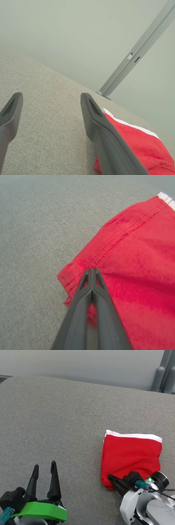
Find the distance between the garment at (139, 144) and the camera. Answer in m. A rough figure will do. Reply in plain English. Judging by eye, the garment at (139, 144) is 0.26 metres from the camera.
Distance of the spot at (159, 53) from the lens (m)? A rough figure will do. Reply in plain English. Measured from the camera, the spot at (159, 53) is 0.78 metres away.
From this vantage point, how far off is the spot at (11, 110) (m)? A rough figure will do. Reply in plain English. Measured from the camera, the spot at (11, 110) is 0.08 metres away.
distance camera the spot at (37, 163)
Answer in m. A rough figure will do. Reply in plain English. Relative to the camera, the spot at (37, 163) sits at a depth of 0.19 metres.
